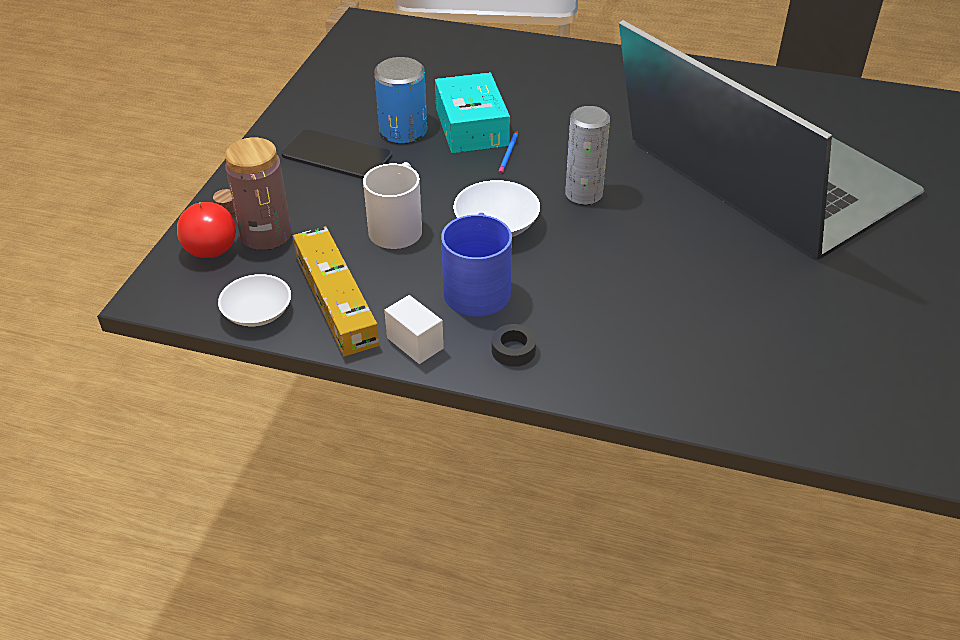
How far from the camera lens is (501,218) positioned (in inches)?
55.78

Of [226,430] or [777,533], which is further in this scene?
[226,430]

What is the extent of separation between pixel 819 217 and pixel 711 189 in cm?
20.2

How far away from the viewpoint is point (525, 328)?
4.061 feet

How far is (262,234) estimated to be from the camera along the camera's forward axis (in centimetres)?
135.0

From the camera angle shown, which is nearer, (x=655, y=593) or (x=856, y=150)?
(x=856, y=150)

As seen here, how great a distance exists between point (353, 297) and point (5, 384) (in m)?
1.28

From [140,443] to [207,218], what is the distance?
0.90 meters

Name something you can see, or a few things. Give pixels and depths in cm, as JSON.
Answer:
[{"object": "laptop", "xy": [754, 150], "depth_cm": 131.1}, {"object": "bowl", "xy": [500, 203], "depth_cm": 143.3}]

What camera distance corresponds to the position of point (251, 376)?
2.20 meters

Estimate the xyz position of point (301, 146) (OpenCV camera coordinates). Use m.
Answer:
(-0.268, -0.261, 1.538)

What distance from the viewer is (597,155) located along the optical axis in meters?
1.38

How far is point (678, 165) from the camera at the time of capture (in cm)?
148.7

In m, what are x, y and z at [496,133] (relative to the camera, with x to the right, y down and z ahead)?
(0.025, -0.279, 1.530)

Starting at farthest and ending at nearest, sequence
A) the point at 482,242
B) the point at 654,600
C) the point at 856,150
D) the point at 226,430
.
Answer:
1. the point at 226,430
2. the point at 654,600
3. the point at 856,150
4. the point at 482,242

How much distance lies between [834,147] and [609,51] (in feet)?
1.42

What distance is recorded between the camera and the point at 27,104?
9.792 ft

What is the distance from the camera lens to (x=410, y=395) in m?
1.22
